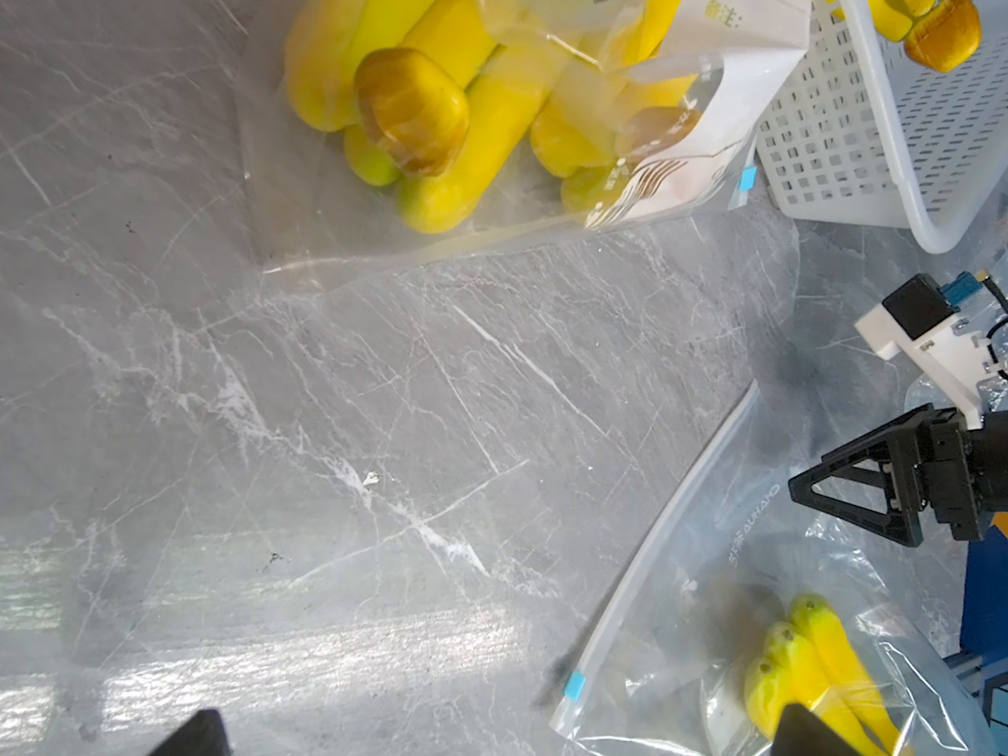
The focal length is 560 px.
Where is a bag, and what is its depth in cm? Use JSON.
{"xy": [558, 106], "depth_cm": 20.9}
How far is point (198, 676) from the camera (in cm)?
23.7
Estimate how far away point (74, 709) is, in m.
0.215
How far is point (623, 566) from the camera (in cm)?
36.1
